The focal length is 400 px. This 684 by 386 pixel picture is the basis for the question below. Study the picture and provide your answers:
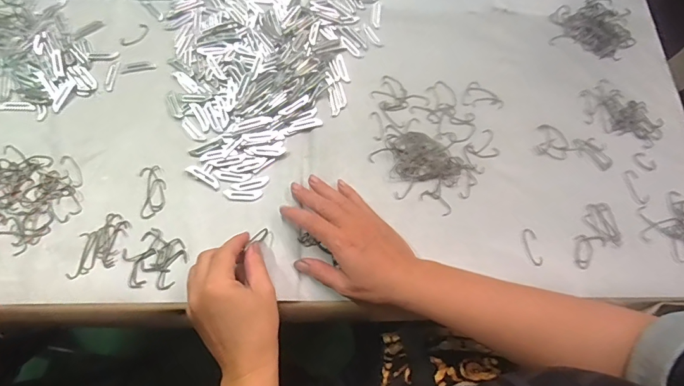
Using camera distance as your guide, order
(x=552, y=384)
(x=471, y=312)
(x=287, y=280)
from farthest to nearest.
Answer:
(x=287, y=280)
(x=471, y=312)
(x=552, y=384)

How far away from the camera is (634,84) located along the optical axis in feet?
1.678

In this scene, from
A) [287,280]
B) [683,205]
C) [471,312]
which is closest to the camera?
[471,312]

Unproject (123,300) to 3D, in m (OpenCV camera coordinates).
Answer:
(-0.218, 0.106, 0.402)

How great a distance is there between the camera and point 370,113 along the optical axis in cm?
48.7

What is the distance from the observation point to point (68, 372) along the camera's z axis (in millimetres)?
979

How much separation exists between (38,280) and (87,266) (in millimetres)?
46

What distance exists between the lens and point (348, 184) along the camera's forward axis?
45.4 centimetres

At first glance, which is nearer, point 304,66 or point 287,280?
point 287,280

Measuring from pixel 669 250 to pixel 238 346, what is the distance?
0.460m

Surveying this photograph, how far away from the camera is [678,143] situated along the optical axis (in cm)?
48.5

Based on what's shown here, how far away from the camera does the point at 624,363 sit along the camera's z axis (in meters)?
0.314

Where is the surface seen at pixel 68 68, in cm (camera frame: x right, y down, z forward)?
(-33.1, -15.0, 47.7)

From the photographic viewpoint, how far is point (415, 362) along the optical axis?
42.2 cm

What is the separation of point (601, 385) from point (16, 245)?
0.521 metres

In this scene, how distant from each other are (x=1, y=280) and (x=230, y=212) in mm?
233

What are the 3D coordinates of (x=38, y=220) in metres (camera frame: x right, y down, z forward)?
(-0.322, 0.029, 0.425)

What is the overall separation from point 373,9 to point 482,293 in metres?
0.384

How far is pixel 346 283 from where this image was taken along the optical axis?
15.27 inches

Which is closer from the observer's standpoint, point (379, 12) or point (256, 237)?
point (256, 237)

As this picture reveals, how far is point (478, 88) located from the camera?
1.653ft

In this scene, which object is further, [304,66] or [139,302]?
[304,66]

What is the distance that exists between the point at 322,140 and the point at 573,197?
29.6 cm
